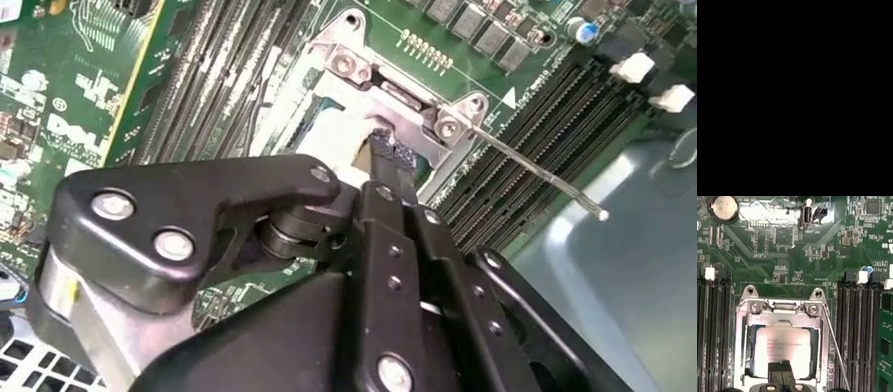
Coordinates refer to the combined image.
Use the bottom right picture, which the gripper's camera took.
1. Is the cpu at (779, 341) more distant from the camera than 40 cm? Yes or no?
no
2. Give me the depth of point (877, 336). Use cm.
18.7 cm
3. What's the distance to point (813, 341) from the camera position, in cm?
18.1 cm
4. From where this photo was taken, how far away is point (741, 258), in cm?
17.5 cm
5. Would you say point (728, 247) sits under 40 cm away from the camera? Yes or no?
yes
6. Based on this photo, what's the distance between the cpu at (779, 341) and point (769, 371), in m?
0.033 m
